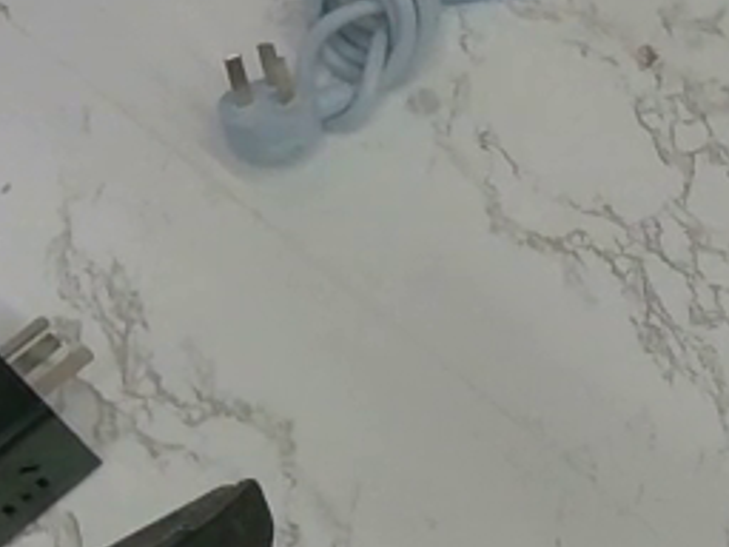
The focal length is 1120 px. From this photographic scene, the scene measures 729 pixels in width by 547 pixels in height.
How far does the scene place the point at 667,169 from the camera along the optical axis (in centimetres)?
44.4

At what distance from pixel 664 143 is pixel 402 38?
112 mm

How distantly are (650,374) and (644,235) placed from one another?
59 mm

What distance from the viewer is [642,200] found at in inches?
17.26

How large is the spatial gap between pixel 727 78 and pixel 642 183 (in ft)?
0.216

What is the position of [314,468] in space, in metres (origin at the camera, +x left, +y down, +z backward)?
(0.017, 0.069, -0.400)

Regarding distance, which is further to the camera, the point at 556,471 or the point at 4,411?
the point at 556,471

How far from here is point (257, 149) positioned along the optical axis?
17.44 inches

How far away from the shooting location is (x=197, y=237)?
0.443 meters

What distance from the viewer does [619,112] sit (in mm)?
457

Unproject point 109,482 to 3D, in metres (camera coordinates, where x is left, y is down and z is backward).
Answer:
(0.085, 0.072, -0.402)

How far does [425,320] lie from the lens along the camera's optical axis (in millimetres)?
422

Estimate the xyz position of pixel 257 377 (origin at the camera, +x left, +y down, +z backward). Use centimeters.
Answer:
(3.7, 3.8, -41.6)

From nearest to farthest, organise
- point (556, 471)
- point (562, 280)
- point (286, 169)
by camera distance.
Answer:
1. point (556, 471)
2. point (562, 280)
3. point (286, 169)

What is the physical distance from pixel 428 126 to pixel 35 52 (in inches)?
6.19

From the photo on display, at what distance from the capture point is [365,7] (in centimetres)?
44.2

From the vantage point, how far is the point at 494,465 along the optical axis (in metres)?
0.395

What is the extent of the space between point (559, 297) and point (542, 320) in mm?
12

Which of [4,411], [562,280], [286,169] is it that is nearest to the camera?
[4,411]

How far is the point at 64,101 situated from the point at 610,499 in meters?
0.262

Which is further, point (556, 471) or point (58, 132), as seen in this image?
point (58, 132)

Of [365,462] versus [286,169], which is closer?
[365,462]

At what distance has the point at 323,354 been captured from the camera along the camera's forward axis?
419mm
